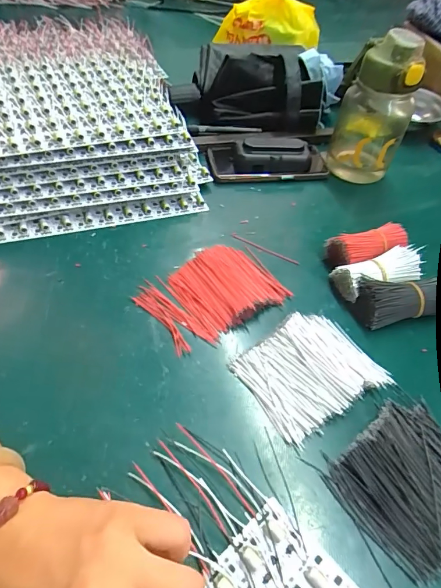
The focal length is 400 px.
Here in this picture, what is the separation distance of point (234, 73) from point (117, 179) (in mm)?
249

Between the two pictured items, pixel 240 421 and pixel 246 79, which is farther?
pixel 246 79

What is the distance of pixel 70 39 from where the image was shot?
2.521 feet

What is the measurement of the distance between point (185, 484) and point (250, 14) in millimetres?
747

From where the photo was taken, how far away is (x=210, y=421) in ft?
1.013

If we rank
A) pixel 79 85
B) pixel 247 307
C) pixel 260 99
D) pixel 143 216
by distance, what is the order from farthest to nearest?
pixel 260 99 → pixel 79 85 → pixel 143 216 → pixel 247 307

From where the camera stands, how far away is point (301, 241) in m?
0.457

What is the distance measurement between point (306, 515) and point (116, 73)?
57.9 cm

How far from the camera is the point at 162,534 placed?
204 millimetres

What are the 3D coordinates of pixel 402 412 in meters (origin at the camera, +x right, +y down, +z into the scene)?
(0.148, 0.096, 0.321)

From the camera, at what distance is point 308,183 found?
1.759 ft

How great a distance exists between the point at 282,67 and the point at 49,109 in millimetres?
323

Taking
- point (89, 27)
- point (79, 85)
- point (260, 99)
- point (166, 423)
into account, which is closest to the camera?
point (166, 423)

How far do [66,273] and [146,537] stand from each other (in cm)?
26.9

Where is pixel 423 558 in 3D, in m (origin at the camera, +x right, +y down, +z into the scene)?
(0.133, 0.172, 0.258)

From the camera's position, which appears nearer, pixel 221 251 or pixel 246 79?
pixel 221 251

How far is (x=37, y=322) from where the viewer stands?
358 mm

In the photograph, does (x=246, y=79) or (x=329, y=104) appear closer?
(x=246, y=79)

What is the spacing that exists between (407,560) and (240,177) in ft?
1.410

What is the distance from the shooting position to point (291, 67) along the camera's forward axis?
0.544 meters

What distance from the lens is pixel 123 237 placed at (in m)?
0.441

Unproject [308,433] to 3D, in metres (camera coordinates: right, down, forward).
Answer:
(0.068, 0.109, 0.310)

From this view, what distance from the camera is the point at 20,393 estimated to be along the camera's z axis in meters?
0.309
